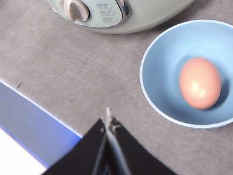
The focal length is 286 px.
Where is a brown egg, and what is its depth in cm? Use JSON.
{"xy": [200, 82], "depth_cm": 30.2}
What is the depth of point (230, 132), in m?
0.31
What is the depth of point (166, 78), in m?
0.34
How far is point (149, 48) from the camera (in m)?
0.32
